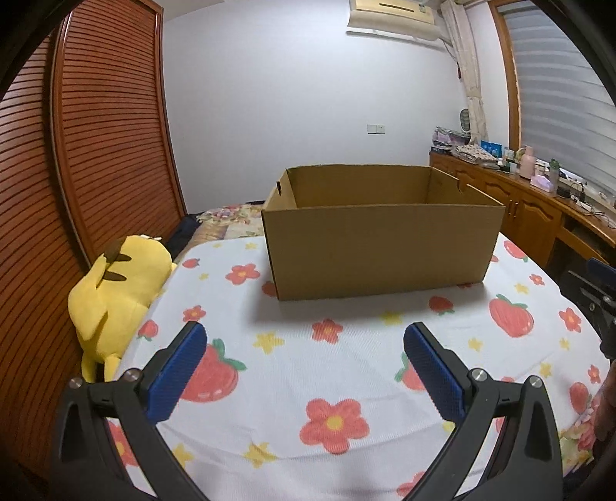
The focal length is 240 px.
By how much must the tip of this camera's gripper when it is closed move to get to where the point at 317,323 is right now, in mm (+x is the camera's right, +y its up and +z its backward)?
(13, -41, -130)

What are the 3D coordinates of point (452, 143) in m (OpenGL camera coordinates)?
(1.317, 1.005, -1.650)

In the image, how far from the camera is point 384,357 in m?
0.211

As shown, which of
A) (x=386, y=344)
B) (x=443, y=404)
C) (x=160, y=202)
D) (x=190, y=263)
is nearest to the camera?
(x=443, y=404)

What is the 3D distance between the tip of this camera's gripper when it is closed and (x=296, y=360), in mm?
112

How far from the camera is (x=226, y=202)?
2148 mm

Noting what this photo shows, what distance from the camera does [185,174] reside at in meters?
1.956

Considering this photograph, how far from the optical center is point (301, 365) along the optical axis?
0.700ft

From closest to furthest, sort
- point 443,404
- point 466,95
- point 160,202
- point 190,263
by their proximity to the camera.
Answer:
point 443,404, point 190,263, point 160,202, point 466,95

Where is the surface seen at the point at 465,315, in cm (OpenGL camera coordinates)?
(19.8, -7.3, -23.9)

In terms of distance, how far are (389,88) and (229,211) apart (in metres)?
1.774

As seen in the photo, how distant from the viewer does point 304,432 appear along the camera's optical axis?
0.499 ft

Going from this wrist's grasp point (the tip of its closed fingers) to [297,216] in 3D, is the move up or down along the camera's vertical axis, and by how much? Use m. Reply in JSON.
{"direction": "up", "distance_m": 0.074}

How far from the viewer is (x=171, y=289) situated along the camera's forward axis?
1.078 feet

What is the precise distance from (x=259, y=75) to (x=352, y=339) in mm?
2135

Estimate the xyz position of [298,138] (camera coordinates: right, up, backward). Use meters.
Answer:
(-0.063, 1.026, -1.892)

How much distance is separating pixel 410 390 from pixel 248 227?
43.02 inches

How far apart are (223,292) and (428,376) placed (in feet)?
0.958

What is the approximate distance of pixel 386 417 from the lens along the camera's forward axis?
0.156 meters

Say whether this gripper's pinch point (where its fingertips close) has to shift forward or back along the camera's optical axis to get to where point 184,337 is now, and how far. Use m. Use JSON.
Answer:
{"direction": "back", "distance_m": 0.042}

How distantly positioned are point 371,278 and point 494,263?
255 millimetres

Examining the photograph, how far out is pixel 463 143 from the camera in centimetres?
163.2

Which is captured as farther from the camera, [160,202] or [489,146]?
[489,146]

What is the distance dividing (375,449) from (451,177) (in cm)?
41.2

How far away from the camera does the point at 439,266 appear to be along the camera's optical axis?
0.266m

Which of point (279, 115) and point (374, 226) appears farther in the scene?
point (279, 115)
